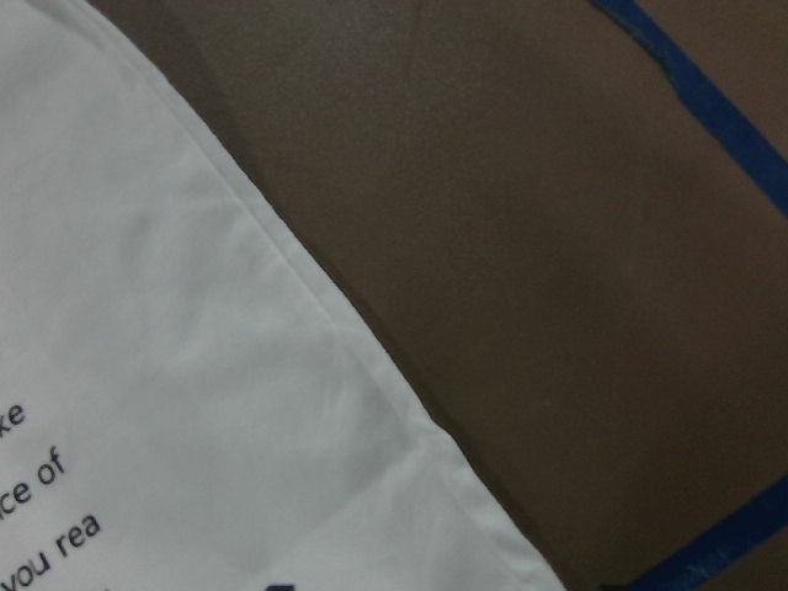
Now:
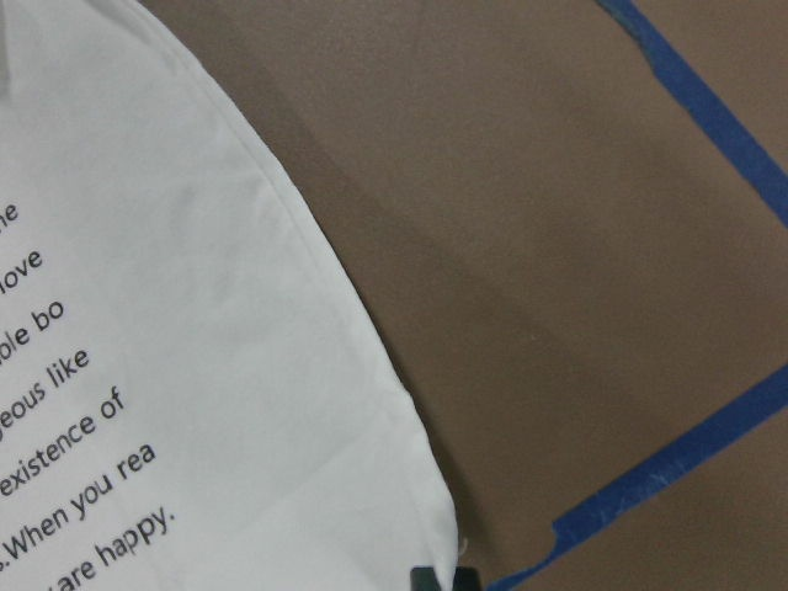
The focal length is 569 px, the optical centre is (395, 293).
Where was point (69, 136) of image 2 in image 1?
[10, 162]
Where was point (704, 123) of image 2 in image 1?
[739, 157]
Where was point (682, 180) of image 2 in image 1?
[715, 221]
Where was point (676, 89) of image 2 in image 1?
[705, 118]
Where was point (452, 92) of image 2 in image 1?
[450, 119]
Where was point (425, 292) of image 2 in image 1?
[419, 347]
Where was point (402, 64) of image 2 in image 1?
[392, 86]
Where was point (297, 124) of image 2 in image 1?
[272, 153]
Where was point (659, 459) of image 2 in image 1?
[695, 548]
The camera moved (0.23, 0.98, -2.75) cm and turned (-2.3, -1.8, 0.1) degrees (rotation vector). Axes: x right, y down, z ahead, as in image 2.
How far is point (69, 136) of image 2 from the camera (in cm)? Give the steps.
Same point in image 1: (10, 162)
Lens distortion: small
Corrected for the turn = (10, 162) rotated by (2.3, 1.8, -0.1) degrees = (32, 141)
Parallax in x = 32 - 69 = -37 px
Pixels from centre = 32 - 395 = -363 px
Depth = (focal length * move right - pixels from centre * move ahead) / parallax = (569 * 0.23 - (-363) * (-2.75)) / (-37) = (130.87 - 998.25) / (-37) = -867.38 / (-37) = 23.4 cm
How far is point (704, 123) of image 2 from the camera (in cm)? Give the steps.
Same point in image 1: (739, 157)
Lens distortion: small
Corrected for the turn = (739, 157) rotated by (2.3, 1.8, -0.1) degrees = (767, 129)
Parallax in x = 767 - 704 = 63 px
Pixels from centre = 767 - 395 = 372 px
Depth = (focal length * move right - pixels from centre * move ahead) / parallax = (569 * 0.23 - 372 * (-2.75)) / 63 = (130.87 - (-1023)) / 63 = 1153.87 / 63 = 18.3 cm
